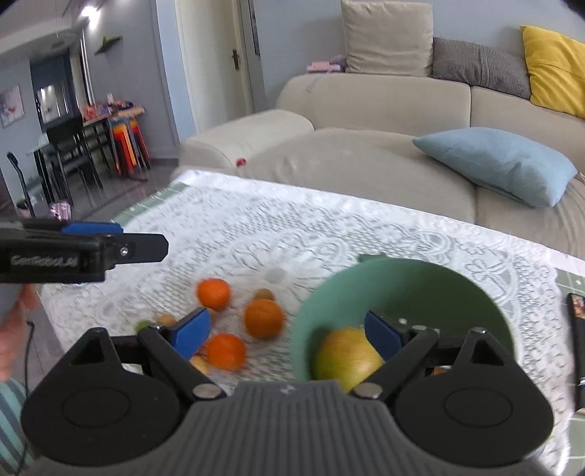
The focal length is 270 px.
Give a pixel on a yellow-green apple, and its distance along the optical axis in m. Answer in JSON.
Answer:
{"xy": [345, 357], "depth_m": 0.210}

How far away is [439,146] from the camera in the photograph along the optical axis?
0.629m

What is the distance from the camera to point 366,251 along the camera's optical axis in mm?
417

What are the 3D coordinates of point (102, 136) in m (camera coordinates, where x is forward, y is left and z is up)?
(2.650, 2.335, 1.387)

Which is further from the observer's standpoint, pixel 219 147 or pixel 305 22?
pixel 305 22

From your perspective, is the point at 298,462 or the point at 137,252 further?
the point at 137,252

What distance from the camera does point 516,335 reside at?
0.793 ft

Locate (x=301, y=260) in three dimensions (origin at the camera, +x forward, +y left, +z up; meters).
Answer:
(0.417, -0.019, -0.021)

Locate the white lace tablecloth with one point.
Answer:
(292, 227)

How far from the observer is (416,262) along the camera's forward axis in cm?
26.1

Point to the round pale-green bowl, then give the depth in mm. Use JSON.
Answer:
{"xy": [402, 293], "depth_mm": 276}

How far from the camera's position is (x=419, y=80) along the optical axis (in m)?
0.954

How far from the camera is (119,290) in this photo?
0.399m

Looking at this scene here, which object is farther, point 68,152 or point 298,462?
point 68,152

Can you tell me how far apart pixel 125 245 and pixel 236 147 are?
87.5cm

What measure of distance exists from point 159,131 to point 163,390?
9.197 feet

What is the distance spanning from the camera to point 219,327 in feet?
1.067

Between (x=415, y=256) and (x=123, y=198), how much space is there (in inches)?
93.94

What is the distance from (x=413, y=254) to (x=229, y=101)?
2.862 meters

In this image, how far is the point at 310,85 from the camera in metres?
1.215
